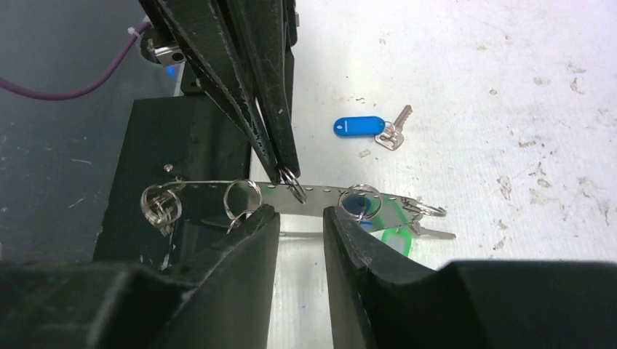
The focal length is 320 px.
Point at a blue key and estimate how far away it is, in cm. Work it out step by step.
Location: (354, 126)
Opposite edges: (333, 126), (384, 126)
Size in the image = 384 − 333 = 51 px
Real size ≈ 4.9 cm
Distance from the camera = focal length × real size / size in the image = 320 × 4.9 / 51 = 30.7 cm
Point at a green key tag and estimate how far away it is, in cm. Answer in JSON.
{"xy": [397, 235], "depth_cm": 25.6}
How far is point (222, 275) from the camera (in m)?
0.07
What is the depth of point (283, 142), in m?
0.14
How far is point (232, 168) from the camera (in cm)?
30.3
